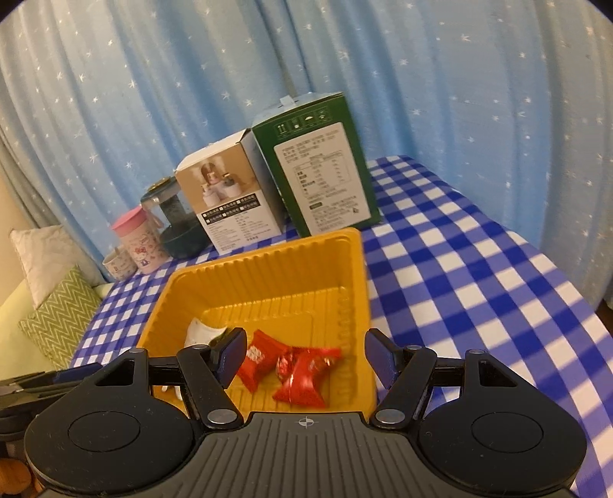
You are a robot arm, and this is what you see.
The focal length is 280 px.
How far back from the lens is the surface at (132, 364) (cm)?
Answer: Around 7.6 centimetres.
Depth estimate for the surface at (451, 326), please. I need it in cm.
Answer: Around 25.7 centimetres.
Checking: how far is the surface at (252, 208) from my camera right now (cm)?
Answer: Around 48.1 centimetres.
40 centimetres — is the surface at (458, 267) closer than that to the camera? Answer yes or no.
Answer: Yes.
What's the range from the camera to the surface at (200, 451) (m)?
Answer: Around 0.044 metres.
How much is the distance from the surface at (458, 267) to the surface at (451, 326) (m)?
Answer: Around 0.084 metres.
